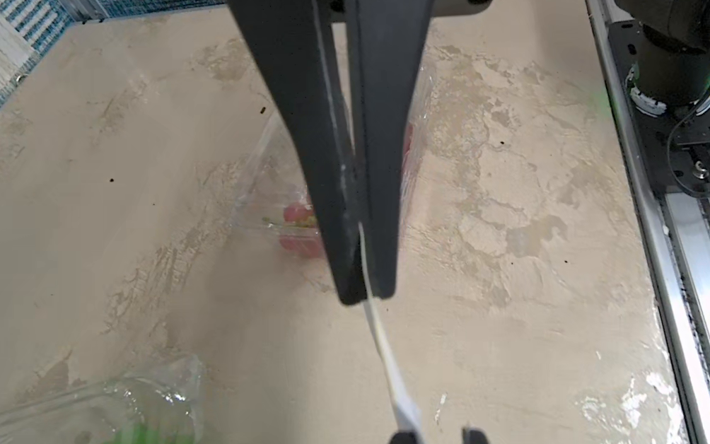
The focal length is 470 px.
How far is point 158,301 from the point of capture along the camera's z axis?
419mm

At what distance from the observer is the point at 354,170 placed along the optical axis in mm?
101

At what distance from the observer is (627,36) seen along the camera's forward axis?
41.7cm

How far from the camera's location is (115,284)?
44.3cm

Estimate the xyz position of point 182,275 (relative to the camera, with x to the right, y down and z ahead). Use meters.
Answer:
(-0.136, 0.039, 0.427)

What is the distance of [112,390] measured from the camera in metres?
0.385

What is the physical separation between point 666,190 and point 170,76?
0.550m

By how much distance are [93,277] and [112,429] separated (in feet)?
0.449

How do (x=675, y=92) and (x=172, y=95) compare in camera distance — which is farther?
(x=172, y=95)

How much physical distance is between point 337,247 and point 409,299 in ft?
0.831

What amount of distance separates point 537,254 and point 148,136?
423 mm

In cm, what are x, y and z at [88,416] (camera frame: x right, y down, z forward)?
(-17.8, 12.4, 37.9)

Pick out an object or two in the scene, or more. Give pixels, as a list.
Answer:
- white sticker strip (384,356)

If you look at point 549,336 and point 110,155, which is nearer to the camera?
point 549,336

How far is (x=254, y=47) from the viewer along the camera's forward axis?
92mm

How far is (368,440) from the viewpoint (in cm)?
30.4

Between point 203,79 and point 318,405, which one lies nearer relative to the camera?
point 318,405

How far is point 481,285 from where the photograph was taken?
1.100 feet
